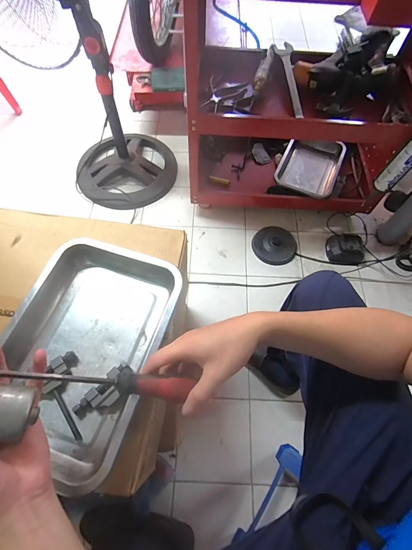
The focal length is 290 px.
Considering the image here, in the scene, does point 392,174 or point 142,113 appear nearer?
point 392,174

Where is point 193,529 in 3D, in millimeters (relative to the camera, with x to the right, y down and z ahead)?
(-28, 586, 673)

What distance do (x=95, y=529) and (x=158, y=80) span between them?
140.4 cm

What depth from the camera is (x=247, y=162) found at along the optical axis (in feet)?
3.795

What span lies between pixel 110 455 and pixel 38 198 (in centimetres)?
107.1

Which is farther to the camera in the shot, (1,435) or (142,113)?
(142,113)

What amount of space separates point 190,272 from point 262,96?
0.583m

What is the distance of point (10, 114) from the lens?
1.330m

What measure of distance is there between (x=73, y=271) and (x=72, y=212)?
72.0 cm

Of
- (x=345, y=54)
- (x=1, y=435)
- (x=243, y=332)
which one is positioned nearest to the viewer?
(x=1, y=435)

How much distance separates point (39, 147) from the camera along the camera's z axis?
1247 mm

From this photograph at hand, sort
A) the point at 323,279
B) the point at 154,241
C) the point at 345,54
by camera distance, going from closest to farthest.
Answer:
the point at 323,279, the point at 154,241, the point at 345,54

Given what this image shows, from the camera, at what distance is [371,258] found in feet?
3.367

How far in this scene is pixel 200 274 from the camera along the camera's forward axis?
1.003 metres

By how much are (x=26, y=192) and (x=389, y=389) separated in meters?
1.281

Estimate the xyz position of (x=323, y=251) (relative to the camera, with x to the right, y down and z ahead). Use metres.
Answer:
(0.419, -0.085, 1.046)

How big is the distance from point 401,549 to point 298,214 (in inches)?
38.45

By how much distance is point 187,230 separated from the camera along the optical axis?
108.8cm

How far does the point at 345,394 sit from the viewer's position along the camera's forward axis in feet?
1.385

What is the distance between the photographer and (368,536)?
0.339 m

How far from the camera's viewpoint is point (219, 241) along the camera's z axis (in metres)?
1.069

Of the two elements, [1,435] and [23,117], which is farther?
[23,117]

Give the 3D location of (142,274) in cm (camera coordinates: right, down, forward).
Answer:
(-10.4, -0.2, 47.8)
